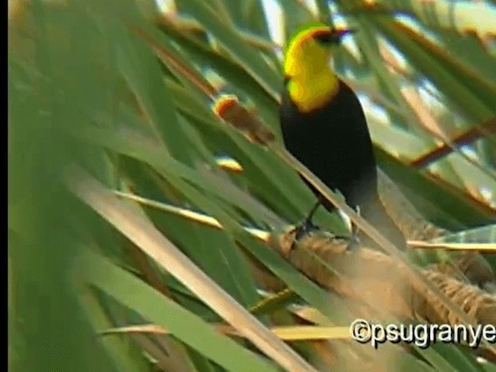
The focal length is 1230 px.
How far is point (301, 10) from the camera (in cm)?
90.9
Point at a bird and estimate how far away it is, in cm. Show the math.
Location: (330, 127)
Edge pixels: (297, 30), (400, 248)
Size in pixels = sqrt((400 - 297)**2 + (248 - 30)**2) = 241 px
True size ~ 18.5 cm
Distance = focal length * true size / size in pixels = 1230 * 18.5 / 241 = 94.4 cm
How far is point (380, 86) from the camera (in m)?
0.931
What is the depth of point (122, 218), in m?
0.711
